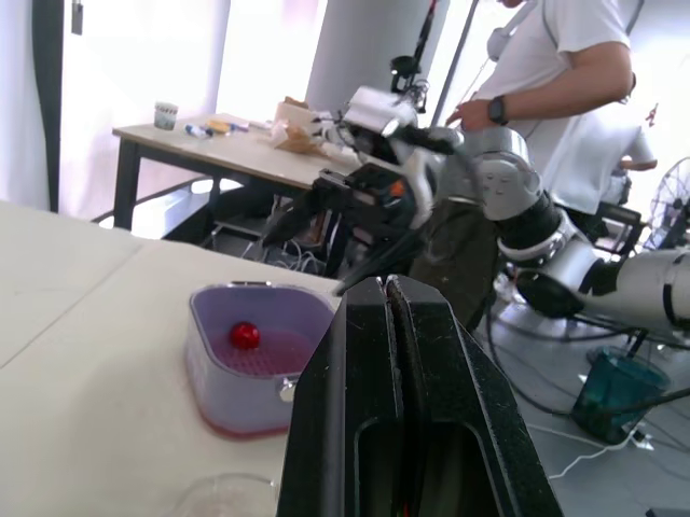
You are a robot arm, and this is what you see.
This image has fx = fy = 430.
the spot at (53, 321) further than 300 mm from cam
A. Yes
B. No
A.
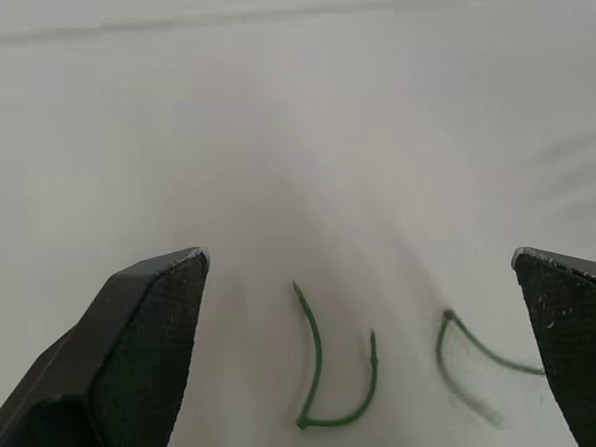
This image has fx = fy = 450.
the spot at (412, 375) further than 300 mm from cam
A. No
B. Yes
A.
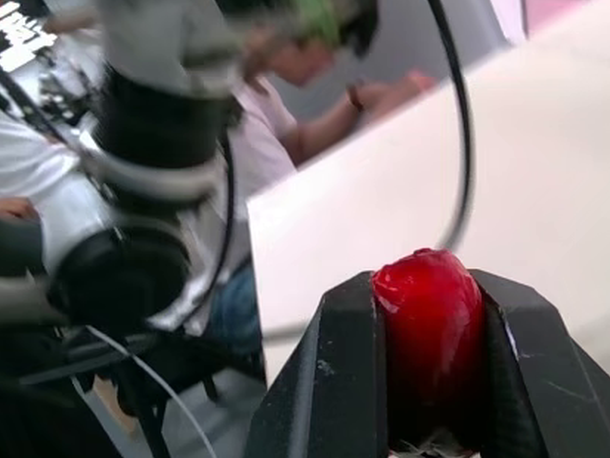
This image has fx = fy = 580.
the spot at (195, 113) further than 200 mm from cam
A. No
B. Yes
B.
